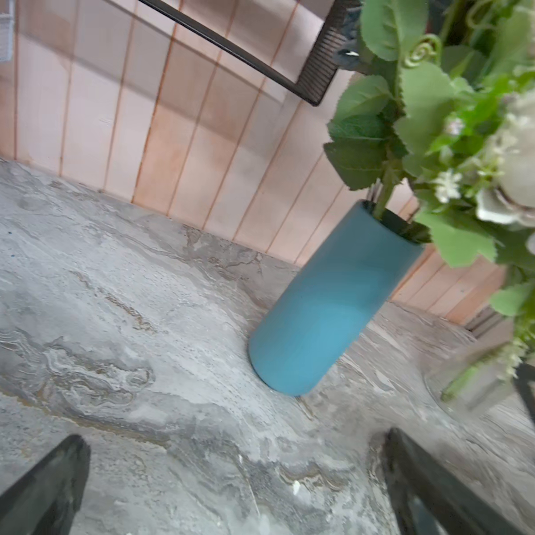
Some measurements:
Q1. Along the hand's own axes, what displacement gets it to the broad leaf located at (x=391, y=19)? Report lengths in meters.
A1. 0.100 to the right, then 0.137 up, then 0.168 forward

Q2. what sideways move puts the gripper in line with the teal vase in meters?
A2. 0.110 to the right

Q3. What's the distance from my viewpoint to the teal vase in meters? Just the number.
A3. 0.281

